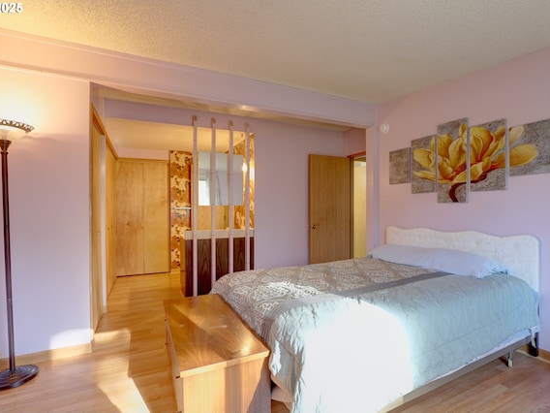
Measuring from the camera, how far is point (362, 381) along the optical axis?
142 cm

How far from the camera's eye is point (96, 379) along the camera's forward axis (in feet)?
7.15

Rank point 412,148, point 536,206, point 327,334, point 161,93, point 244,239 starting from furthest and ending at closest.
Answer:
point 244,239
point 412,148
point 161,93
point 536,206
point 327,334

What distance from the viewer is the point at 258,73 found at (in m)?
3.00

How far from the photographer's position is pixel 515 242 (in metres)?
2.46

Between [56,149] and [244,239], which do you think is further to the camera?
[244,239]

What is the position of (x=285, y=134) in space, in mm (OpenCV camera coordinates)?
(164, -1111, 4552)

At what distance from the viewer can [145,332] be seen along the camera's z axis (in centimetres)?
298

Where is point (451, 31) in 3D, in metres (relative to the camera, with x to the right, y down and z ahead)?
(1.34, -1.32, 2.18)

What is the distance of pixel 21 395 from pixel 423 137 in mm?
4118

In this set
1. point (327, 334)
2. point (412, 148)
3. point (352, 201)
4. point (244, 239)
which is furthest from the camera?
point (352, 201)

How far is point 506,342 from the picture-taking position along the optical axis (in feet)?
6.87

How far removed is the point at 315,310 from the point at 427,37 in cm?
223

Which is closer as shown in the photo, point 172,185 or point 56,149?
point 56,149

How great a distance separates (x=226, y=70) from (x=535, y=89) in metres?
2.76

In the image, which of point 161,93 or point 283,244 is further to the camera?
point 283,244

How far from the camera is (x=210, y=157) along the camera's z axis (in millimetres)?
4045

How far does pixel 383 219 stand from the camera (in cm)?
381

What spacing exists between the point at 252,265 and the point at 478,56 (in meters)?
3.50

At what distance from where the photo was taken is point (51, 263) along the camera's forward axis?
2543 millimetres

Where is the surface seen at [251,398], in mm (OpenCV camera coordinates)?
(-119, 988, 1529)

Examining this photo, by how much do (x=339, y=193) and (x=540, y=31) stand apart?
10.1ft

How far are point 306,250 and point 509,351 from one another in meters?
2.86
